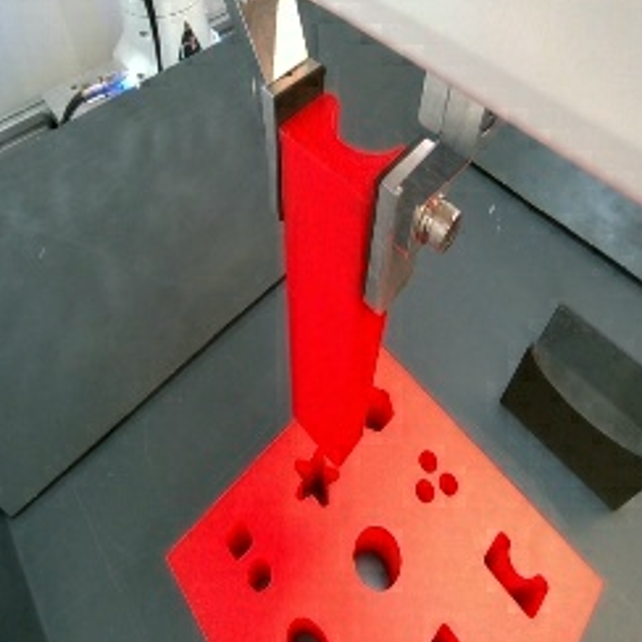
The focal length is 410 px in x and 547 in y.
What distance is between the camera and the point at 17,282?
1.134ft

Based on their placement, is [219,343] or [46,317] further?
[219,343]

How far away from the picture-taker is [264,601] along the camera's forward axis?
291mm

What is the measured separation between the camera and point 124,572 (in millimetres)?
343

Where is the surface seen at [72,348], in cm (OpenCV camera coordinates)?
(-23.1, 1.9, 37.4)

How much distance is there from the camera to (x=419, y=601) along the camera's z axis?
29.4 cm

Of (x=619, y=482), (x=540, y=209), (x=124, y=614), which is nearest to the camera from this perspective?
(x=124, y=614)

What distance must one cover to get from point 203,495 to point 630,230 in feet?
1.780

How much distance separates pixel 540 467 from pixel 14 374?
1.581ft

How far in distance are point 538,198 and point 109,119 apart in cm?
53.1

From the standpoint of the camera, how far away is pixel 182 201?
1.404ft

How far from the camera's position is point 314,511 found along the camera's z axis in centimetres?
32.2

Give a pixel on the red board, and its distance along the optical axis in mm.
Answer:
(248, 548), 336 mm

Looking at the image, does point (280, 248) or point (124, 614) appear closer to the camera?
point (124, 614)

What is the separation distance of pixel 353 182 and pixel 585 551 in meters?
0.371

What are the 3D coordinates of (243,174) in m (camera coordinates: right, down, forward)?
(-0.087, -0.124, 0.462)

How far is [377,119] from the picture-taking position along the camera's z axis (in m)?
0.562

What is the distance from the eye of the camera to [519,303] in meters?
0.490
